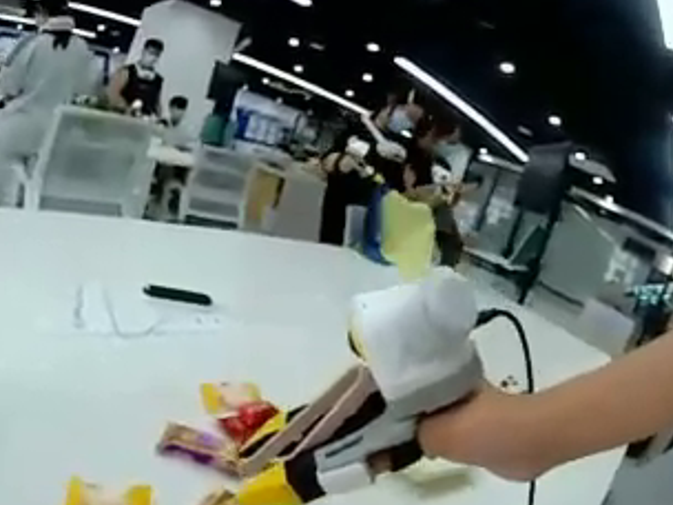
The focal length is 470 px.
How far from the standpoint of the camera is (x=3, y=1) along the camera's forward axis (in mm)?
4268

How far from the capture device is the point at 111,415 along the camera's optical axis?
0.402 metres

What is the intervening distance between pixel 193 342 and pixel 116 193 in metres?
1.429

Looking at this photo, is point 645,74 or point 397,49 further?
point 397,49

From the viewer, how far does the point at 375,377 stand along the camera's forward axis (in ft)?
0.859

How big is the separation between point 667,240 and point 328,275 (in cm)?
517.5

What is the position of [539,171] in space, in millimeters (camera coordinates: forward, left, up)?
(2179, -1008, 426)

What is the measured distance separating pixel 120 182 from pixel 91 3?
5.087m

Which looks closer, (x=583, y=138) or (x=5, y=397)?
(x=5, y=397)

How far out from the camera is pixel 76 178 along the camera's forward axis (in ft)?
5.378

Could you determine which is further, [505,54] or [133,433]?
[505,54]

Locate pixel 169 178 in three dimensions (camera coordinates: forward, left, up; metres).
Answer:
(3.250, 1.200, 0.564)

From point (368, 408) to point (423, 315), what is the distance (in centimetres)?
7.2

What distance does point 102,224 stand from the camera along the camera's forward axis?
100.0 cm

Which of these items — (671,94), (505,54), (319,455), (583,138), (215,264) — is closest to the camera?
(319,455)

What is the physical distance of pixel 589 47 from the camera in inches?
136.92

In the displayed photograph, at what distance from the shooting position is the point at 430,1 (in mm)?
3967

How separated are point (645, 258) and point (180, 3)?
244.78 inches

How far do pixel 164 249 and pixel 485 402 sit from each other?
2.839 ft

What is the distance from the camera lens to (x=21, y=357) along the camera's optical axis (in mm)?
422

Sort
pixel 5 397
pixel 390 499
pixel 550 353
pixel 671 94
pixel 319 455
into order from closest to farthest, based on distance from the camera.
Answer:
pixel 319 455 < pixel 5 397 < pixel 390 499 < pixel 550 353 < pixel 671 94

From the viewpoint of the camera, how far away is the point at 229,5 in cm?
509.0

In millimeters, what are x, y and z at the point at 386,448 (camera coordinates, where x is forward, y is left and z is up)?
(263, -31, -116)
